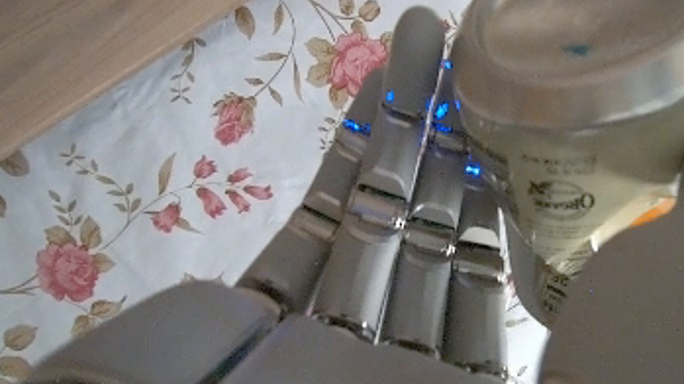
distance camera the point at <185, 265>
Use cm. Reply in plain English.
That's 43.1 centimetres.
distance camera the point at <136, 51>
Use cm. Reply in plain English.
That's 38.6 centimetres.
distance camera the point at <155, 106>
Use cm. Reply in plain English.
That's 43.3 centimetres.
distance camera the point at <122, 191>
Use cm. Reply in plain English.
That's 43.0 centimetres.
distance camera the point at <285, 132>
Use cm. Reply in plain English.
That's 44.0 centimetres.
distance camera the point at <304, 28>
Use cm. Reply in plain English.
That's 44.2 centimetres.
